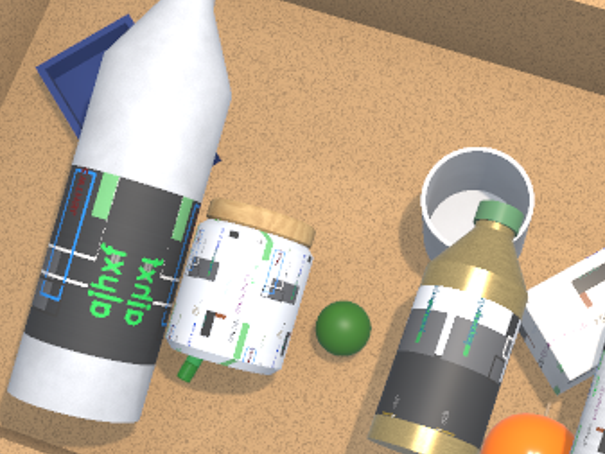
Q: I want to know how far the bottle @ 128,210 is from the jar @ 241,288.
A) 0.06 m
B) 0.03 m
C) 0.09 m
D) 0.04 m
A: C)
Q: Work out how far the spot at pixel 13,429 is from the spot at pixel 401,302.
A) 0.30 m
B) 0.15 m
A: A)
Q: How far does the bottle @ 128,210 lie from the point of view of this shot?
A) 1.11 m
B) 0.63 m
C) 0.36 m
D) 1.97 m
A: B)
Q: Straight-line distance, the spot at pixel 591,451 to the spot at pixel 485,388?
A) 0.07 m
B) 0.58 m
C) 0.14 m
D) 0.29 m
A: A)
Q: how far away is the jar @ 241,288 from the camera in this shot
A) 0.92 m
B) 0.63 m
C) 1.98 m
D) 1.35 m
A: B)
